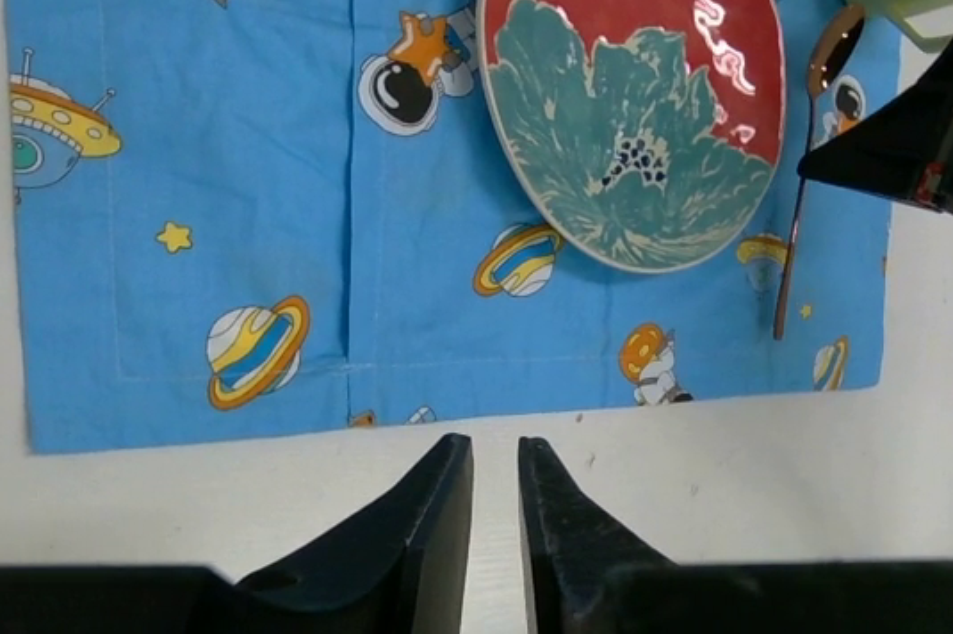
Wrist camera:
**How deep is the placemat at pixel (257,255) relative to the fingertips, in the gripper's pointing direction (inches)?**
Approximately 5.5 in

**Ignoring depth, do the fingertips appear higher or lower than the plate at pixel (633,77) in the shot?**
Lower

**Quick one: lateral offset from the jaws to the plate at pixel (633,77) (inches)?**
Right: 2.8 in

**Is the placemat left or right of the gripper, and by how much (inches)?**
Left: 4.1 in

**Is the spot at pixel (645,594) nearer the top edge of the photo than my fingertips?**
No

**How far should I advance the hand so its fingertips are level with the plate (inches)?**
Approximately 11.1 in

